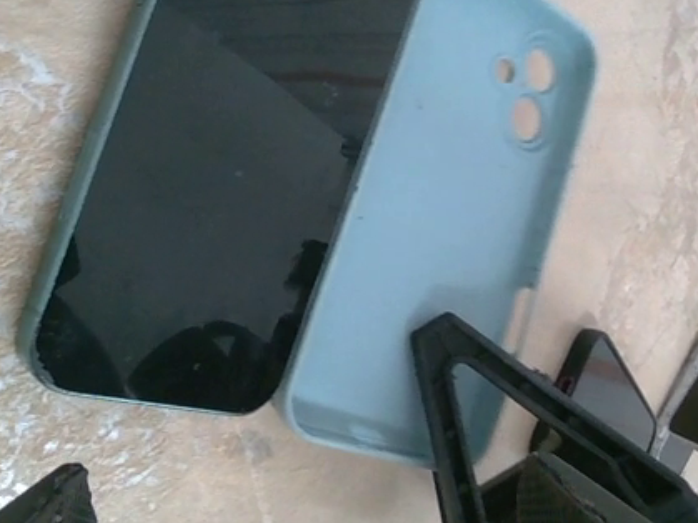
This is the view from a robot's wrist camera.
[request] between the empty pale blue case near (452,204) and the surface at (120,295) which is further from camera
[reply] The empty pale blue case near (452,204)
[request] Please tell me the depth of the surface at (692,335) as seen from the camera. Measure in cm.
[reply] 49.0 cm
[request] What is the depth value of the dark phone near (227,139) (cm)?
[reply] 14.4 cm
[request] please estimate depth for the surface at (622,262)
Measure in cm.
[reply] 35.9 cm
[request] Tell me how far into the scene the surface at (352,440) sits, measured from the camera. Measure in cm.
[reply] 20.7 cm
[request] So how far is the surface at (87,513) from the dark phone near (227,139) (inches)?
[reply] 3.4 in
